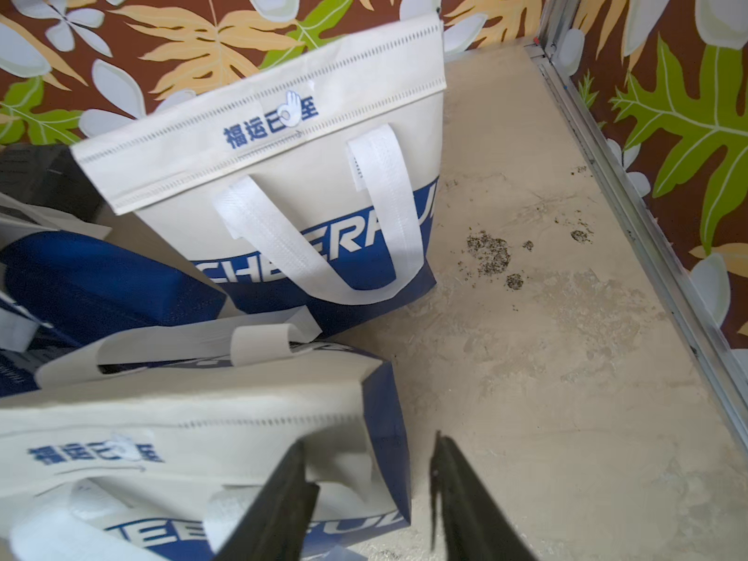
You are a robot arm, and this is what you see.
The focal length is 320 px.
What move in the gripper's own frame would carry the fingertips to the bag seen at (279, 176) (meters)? To get to the bag seen at (279, 176): 0.055 metres left, 0.055 metres up and 0.130 metres forward.
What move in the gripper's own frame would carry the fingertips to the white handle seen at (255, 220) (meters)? To get to the white handle seen at (255, 220): 0.067 metres left, 0.035 metres up and 0.112 metres forward.
